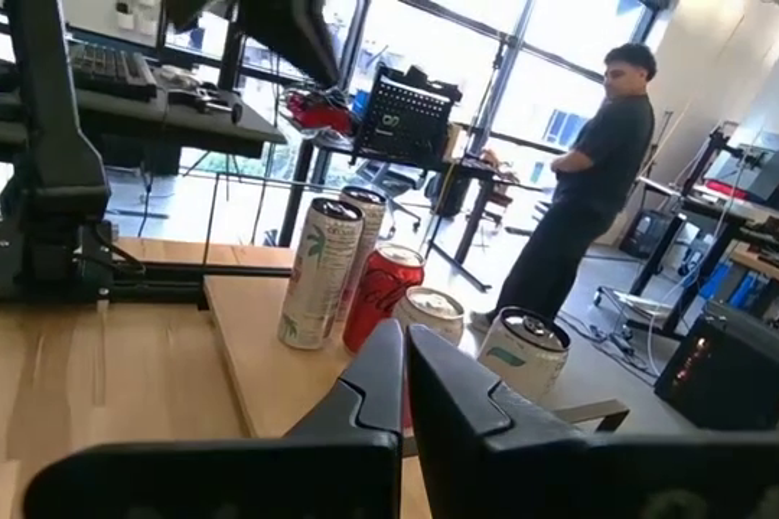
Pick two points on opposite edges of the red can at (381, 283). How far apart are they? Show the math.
Real size ~ 10.6 cm
Endpoints: (346, 320), (413, 250)
Size in pixels = sqrt((413 - 346)**2 + (320 - 250)**2) = 97 px
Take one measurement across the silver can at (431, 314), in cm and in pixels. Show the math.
Real size ~ 5.6 cm
Endpoints: (397, 305), (461, 322)
Size in pixels = sqrt((461 - 397)**2 + (322 - 305)**2) = 66 px
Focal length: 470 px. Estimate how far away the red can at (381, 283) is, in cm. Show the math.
Distance = focal length * real size / size in pixels = 470 * 10.6 / 97 = 51.4 cm
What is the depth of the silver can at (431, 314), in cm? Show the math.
Distance = focal length * real size / size in pixels = 470 * 5.6 / 66 = 39.9 cm
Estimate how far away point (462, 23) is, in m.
3.901
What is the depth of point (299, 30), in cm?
33.0
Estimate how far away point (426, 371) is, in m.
0.080
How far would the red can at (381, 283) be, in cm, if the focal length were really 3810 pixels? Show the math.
Distance = focal length * real size / size in pixels = 3810 * 10.6 / 97 = 416.4 cm
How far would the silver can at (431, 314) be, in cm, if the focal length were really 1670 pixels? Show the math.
Distance = focal length * real size / size in pixels = 1670 * 5.6 / 66 = 141.7 cm
